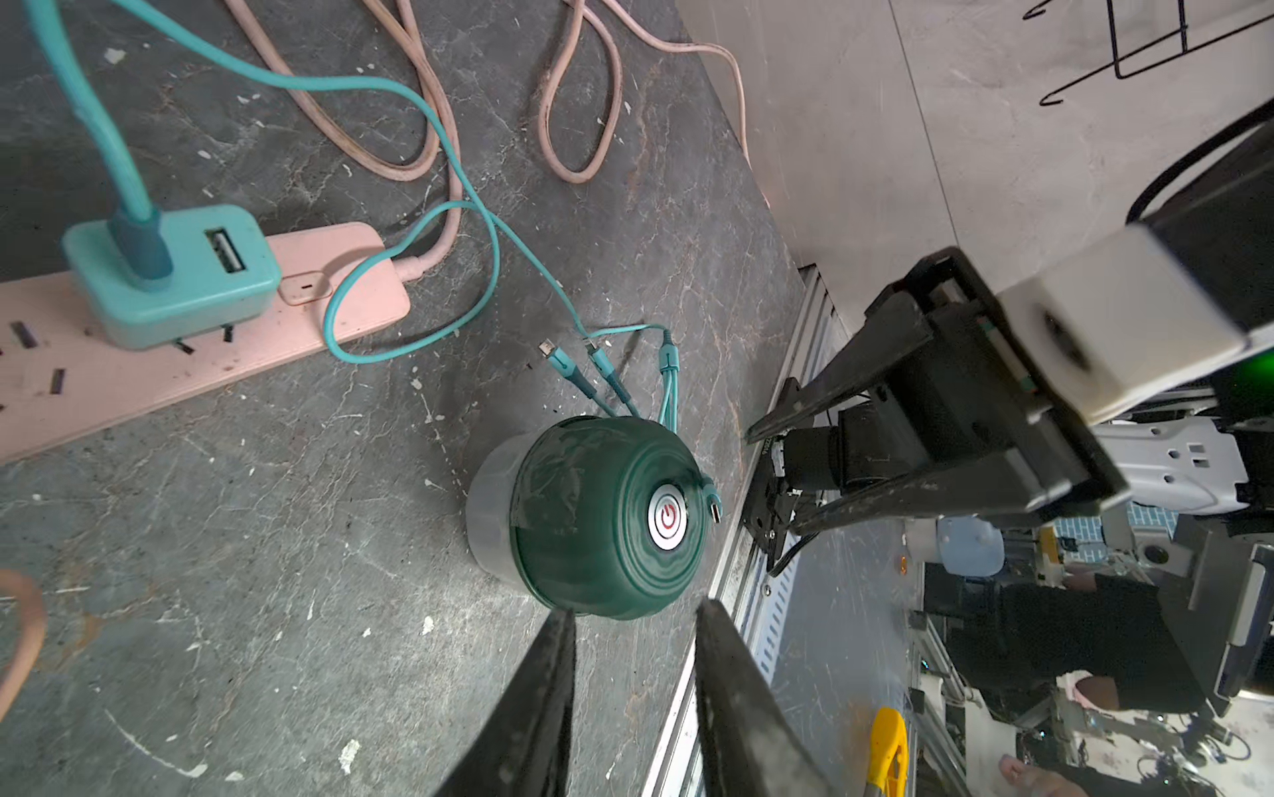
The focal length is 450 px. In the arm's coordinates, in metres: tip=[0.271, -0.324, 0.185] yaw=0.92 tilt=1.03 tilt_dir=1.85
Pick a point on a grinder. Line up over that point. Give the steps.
Grinder: pixel (607, 518)
Going straight down, the gripper lands at: (382, 573)
Offset right in the image ≈ 0.041 m
Offset up in the image ≈ 0.022 m
Image right, in the arm's axes = (cos(yaw), sin(yaw)) = (cos(0.92), sin(0.92)) = (0.606, 0.796)
Image up, in the arm's axes = (-sin(yaw), cos(yaw)) = (-0.796, 0.606)
Move = offset right × image right + offset up × image up = 0.041 × (0.606, 0.796) + 0.022 × (-0.796, 0.606) = (0.007, 0.046) m
New position = tip + move = (0.271, -0.324) + (0.007, 0.046) = (0.278, -0.278) m
Length of the move = √(0.007² + 0.046²) = 0.047 m
Already lined up (within 0.02 m)? 0.047 ≥ 0.02, so no
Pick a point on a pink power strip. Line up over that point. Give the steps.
Pink power strip: pixel (172, 359)
Going straight down, the gripper lands at: (382, 573)
Offset right in the image ≈ -0.085 m
Offset up in the image ≈ 0.071 m
Image right, in the arm's axes = (cos(yaw), sin(yaw)) = (cos(0.92), sin(0.92)) = (0.606, 0.796)
Image up, in the arm's axes = (-sin(yaw), cos(yaw)) = (-0.796, 0.606)
Move = offset right × image right + offset up × image up = -0.085 × (0.606, 0.796) + 0.071 × (-0.796, 0.606) = (-0.108, -0.025) m
New position = tip + move = (0.271, -0.324) + (-0.108, -0.025) = (0.163, -0.349) m
Length of the move = √((-0.108)² + (-0.025)²) = 0.111 m
Already lined up (within 0.02 m)? 0.111 ≥ 0.02, so no
